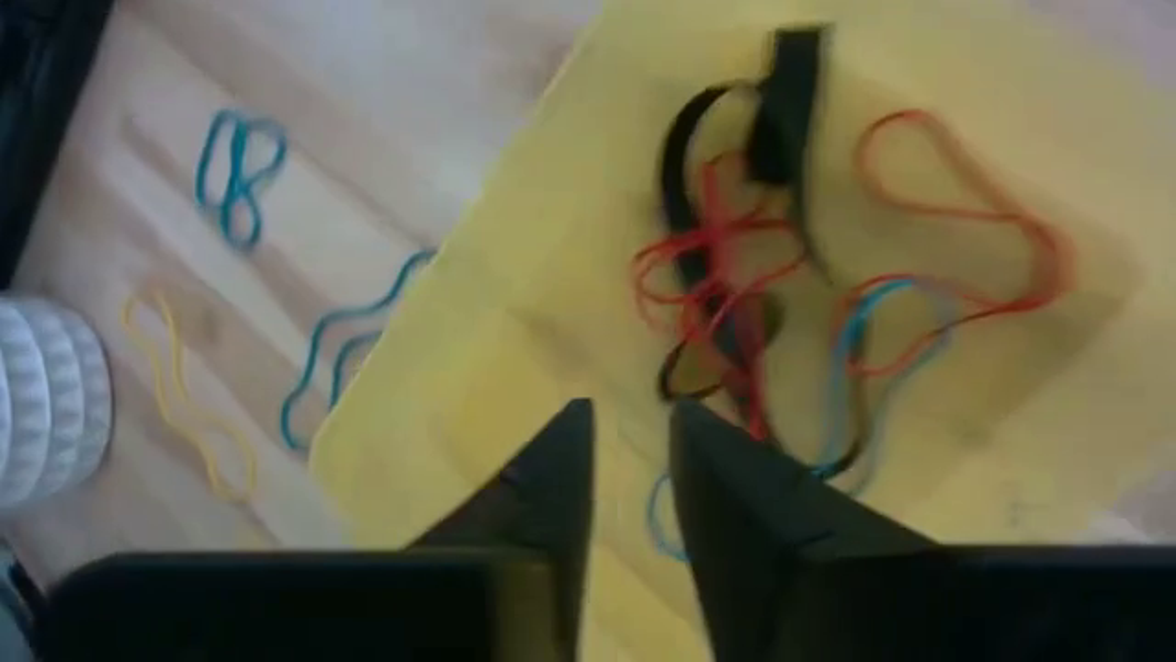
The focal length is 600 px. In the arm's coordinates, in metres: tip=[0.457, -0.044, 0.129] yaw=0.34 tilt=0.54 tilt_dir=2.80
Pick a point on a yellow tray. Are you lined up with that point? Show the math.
Yellow tray: pixel (1031, 422)
Going straight down, the gripper lands at: (754, 374)
Offset right in the picture: about 0.087 m
Offset up in the picture: about -0.014 m
Picture right, in the arm's axes = (cos(yaw), sin(yaw)) = (cos(0.34), sin(0.34)) = (0.943, 0.333)
Picture up, in the arm's axes = (-sin(yaw), cos(yaw)) = (-0.333, 0.943)
Move = offset right * picture right + offset up * picture up = 0.087 * (0.943, 0.333) + (-0.014) * (-0.333, 0.943) = (0.087, 0.016) m
Goal = tip + move = (0.457, -0.044) + (0.087, 0.016) = (0.544, -0.028) m
Distance to move = sqrt(0.087^2 + 0.016^2) = 0.088 m
Lined up (within 0.02 m)? 0.088 >= 0.02, so no
